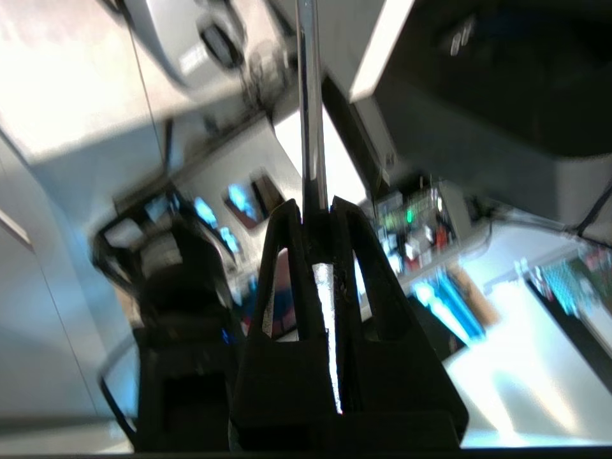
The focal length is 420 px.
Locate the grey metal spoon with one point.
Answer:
(311, 95)

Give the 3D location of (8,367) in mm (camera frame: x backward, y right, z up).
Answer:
(-428, -322, -149)

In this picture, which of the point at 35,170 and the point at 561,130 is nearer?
the point at 561,130

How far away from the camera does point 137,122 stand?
1.191m

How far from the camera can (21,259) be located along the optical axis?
0.647 metres

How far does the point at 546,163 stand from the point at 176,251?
0.290 m

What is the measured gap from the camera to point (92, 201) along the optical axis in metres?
1.345

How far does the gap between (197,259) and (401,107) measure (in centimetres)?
21.9

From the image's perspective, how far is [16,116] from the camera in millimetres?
965

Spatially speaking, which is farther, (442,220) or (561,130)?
(442,220)

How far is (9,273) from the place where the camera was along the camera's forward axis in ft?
1.839

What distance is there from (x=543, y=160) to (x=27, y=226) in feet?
2.839

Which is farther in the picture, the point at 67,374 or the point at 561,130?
the point at 67,374

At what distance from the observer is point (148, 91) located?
44.48 inches

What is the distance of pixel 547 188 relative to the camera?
24.0 centimetres

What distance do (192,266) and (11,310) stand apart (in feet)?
1.036

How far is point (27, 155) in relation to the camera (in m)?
1.063

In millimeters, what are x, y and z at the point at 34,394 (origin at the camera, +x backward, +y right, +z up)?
(-463, -316, -193)
